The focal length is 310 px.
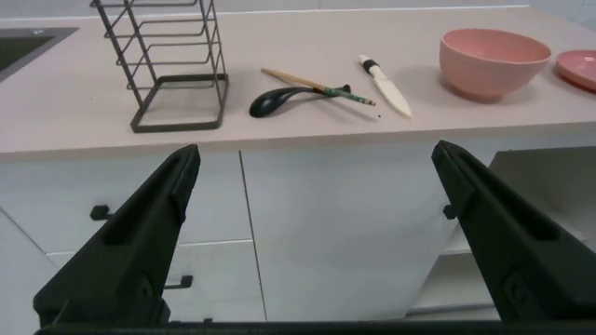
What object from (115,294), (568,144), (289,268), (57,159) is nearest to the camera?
(115,294)

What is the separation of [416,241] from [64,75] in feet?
2.353

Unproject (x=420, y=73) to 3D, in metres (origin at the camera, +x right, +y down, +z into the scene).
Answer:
(0.218, -0.174, 0.540)

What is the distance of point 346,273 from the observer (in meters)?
0.660

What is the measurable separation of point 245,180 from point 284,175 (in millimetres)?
58

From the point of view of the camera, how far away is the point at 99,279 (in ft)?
0.222

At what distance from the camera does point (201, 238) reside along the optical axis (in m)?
0.534

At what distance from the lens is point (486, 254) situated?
9.5cm

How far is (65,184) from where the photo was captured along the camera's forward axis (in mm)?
435

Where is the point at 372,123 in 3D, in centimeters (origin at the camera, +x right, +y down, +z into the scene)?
(10.1, -6.6, 41.7)

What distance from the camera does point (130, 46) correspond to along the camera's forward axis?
0.638 metres

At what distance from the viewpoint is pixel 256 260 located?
594 millimetres

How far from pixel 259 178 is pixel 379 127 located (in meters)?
0.183

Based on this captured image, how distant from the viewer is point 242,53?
24.09 inches

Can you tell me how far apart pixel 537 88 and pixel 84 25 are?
98.2cm

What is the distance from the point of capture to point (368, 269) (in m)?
0.659

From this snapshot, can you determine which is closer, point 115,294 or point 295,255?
point 115,294

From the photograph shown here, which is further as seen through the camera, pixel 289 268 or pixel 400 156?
pixel 289 268

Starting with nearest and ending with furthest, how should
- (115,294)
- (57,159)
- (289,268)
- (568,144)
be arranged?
(115,294) < (57,159) < (568,144) < (289,268)

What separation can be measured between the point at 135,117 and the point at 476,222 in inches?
16.80

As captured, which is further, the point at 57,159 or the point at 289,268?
the point at 289,268

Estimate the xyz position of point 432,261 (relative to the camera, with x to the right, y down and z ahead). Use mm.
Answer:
(296, 198, 668)

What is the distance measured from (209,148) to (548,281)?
1.200ft
